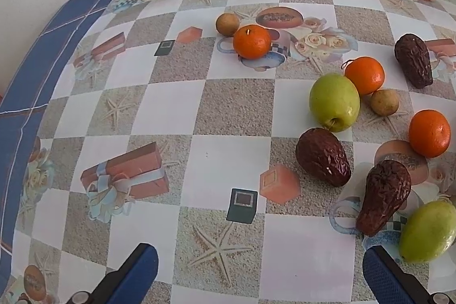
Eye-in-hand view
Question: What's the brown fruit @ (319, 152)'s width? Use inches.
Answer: 1.2 in

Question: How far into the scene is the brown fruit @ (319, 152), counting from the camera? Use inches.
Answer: 6.3 in

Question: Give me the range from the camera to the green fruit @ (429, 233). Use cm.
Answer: 13.3 cm

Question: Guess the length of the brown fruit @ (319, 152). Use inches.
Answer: 1.8 in

